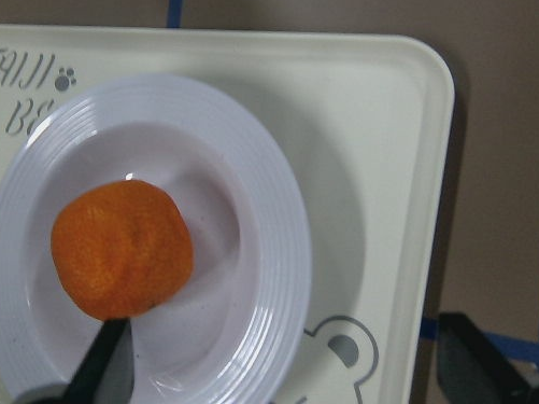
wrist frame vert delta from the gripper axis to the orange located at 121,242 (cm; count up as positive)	0.3
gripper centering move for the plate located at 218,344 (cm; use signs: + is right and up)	-2.7, -6.3
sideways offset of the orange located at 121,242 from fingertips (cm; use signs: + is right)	-7.3
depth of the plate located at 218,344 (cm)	27.7
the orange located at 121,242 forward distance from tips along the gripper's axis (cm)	8.6
